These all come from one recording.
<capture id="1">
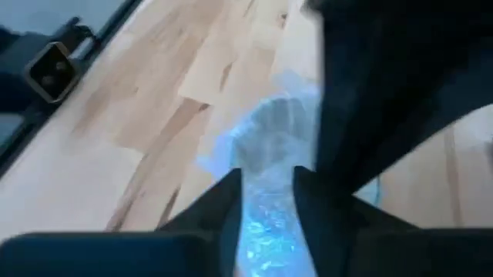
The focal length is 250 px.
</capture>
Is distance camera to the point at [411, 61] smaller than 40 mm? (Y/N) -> N
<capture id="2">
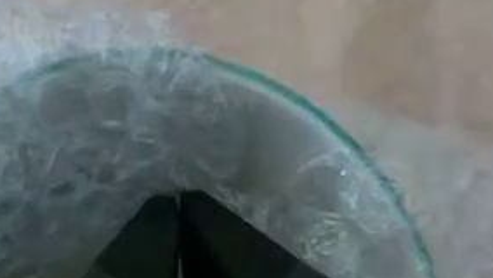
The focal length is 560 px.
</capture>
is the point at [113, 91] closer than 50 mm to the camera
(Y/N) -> N
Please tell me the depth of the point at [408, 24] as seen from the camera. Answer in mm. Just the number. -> 239
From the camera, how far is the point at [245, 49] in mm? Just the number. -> 218
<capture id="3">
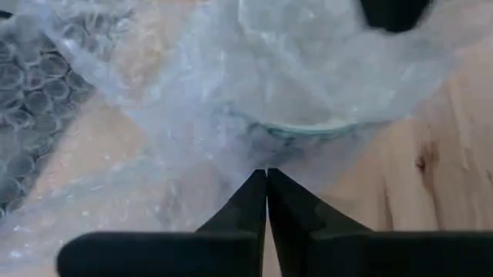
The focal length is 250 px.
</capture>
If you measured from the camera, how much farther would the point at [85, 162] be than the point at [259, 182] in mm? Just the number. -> 85
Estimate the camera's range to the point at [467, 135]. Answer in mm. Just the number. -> 192
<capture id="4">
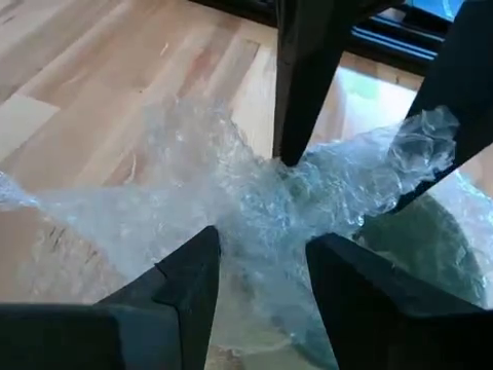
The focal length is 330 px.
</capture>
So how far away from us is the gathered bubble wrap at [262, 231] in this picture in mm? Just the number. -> 119
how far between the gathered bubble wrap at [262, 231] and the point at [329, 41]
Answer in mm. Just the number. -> 65
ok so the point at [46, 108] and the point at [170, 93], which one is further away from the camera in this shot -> point at [170, 93]
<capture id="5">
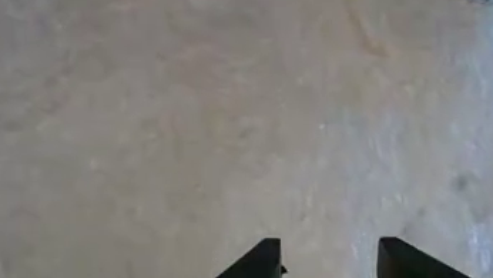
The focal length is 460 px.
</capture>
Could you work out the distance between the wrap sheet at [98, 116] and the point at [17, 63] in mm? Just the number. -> 27
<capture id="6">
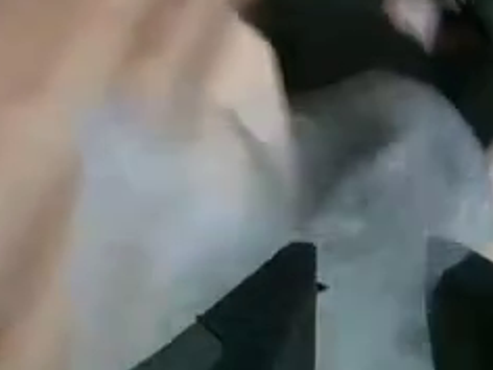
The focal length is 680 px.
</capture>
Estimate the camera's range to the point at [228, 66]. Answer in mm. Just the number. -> 368
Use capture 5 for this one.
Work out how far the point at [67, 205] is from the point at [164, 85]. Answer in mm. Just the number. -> 51
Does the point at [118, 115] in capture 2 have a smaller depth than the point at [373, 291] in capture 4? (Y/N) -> N
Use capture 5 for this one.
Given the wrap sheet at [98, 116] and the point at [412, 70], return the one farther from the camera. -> point at [412, 70]
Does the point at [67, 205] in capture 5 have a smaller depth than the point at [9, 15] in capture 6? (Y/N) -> Y
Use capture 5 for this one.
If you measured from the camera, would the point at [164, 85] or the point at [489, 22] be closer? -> point at [164, 85]
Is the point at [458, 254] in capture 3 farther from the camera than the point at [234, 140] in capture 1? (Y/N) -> N
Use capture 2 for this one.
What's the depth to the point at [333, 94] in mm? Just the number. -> 219
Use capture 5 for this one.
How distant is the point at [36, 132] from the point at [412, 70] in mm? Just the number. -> 157
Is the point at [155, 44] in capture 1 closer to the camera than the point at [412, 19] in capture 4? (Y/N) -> Y
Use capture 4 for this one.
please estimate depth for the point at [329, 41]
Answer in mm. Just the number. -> 102
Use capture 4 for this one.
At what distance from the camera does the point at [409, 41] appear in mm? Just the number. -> 385
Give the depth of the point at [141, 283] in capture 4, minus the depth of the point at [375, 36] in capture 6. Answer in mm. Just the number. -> -85
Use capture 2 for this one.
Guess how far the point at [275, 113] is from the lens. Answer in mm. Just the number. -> 123
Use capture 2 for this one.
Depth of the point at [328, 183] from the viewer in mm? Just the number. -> 125
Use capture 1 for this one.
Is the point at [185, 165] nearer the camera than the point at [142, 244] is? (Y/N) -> N
